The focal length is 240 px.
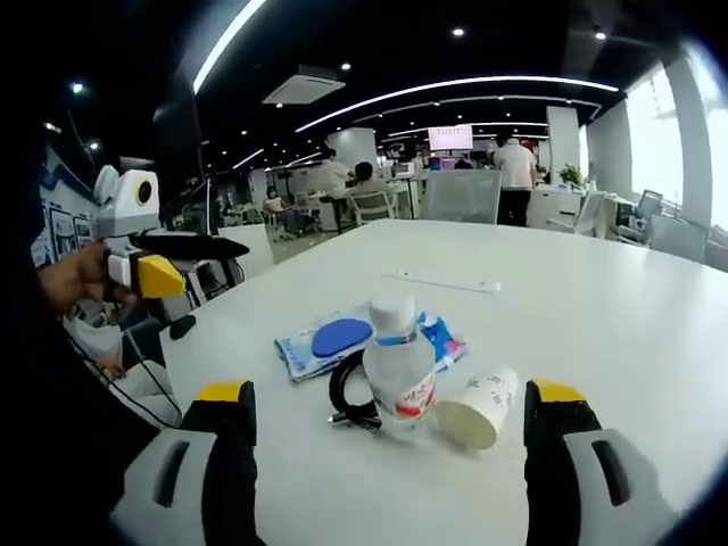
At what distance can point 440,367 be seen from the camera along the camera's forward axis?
32.7 centimetres

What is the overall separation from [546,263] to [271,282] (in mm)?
855

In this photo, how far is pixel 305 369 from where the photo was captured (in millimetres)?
353

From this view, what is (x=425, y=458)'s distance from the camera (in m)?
0.209

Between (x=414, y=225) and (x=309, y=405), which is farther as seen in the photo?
(x=414, y=225)

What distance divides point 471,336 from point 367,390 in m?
0.198

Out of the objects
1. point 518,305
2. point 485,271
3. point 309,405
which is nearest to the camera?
point 309,405

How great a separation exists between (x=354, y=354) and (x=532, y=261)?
1.951ft

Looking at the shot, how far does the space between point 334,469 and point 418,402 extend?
0.133 meters

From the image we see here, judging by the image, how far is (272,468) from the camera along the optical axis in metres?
0.201

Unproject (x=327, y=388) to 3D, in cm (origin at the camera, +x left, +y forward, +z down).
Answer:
(8.1, 32.4, 16.2)

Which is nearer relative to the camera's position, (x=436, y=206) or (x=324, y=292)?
(x=324, y=292)

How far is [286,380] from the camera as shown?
1.120ft

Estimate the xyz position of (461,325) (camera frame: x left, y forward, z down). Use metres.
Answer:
(-0.144, 0.416, 0.086)

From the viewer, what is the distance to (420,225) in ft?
3.667

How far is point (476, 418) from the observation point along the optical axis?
0.620ft

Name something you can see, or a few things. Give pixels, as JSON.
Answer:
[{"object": "white counter", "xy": [592, 307]}]

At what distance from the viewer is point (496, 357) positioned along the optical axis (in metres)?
0.330
